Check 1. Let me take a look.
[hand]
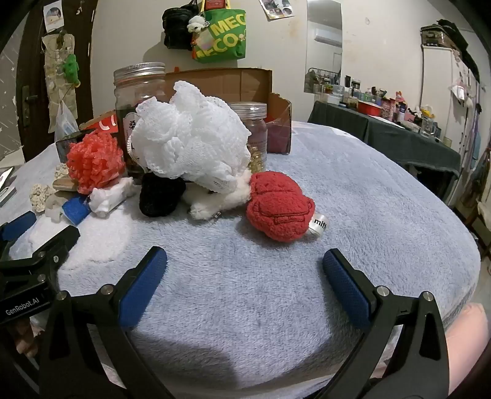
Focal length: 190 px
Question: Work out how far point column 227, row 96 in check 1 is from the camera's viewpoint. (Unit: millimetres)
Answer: 440 millimeters

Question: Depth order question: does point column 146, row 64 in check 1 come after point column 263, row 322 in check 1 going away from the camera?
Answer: Yes

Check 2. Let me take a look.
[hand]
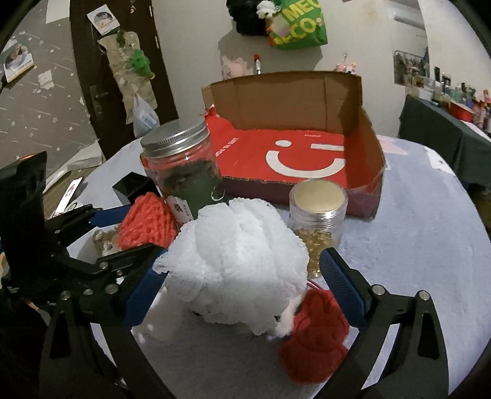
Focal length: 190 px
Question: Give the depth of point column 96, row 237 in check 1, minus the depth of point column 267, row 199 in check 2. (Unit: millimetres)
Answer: -113 millimeters

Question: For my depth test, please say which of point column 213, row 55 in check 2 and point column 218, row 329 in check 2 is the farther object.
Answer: Point column 213, row 55 in check 2

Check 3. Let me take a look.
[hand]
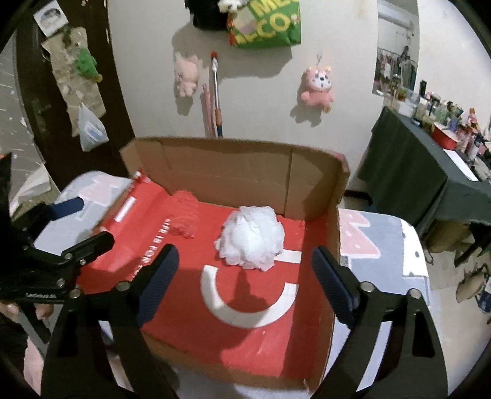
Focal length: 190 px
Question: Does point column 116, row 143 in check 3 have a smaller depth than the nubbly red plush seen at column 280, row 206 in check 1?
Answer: No

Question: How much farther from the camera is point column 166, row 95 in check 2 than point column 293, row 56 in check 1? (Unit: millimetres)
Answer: 354 millimeters

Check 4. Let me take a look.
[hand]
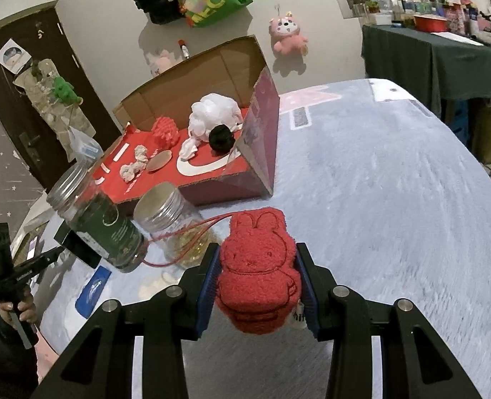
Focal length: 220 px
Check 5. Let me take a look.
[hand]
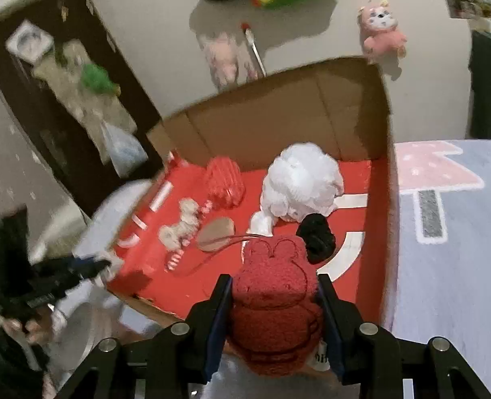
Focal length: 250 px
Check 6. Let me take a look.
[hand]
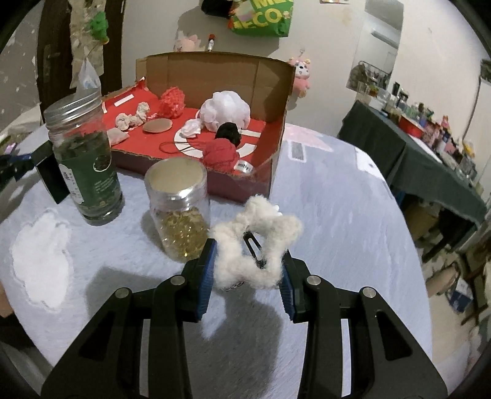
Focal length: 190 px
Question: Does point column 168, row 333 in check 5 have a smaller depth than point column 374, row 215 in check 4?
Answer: Yes

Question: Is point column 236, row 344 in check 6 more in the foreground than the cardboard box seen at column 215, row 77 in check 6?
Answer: Yes

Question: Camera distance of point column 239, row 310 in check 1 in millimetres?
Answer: 80 millimeters

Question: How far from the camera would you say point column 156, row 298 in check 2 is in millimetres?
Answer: 152 millimeters

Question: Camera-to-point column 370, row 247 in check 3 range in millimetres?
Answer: 263 millimeters

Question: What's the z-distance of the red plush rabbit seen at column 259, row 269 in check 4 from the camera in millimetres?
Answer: 94 millimeters

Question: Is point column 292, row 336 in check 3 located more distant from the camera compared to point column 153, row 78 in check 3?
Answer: No

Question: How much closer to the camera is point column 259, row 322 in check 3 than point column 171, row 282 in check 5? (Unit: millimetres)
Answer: 98 millimeters

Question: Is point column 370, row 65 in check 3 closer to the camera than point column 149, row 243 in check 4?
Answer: No

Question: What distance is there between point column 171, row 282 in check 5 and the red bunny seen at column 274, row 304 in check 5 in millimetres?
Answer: 244 millimeters

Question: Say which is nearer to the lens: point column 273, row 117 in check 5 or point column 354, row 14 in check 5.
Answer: Point column 273, row 117 in check 5

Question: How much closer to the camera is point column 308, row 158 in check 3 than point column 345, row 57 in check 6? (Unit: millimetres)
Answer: 580 millimeters

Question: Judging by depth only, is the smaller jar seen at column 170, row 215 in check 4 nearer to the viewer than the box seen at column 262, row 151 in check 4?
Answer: Yes

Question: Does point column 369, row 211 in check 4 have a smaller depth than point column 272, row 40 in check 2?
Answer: Yes

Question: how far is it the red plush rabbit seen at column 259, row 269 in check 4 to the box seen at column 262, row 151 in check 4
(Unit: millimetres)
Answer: 147 millimeters

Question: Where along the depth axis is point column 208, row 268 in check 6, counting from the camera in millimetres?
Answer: 89 millimeters

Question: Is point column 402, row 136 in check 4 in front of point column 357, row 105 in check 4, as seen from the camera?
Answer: Yes

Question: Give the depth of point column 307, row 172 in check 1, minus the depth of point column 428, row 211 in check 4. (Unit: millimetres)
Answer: 80 millimeters

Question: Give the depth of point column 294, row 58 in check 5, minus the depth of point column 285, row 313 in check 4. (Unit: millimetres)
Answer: 933 millimeters

